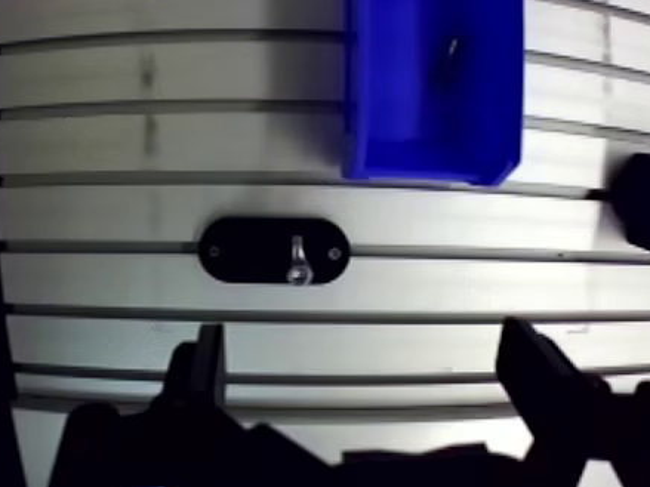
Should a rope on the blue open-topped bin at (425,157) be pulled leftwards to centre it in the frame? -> Yes
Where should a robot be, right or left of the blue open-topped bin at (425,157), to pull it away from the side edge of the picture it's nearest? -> Left
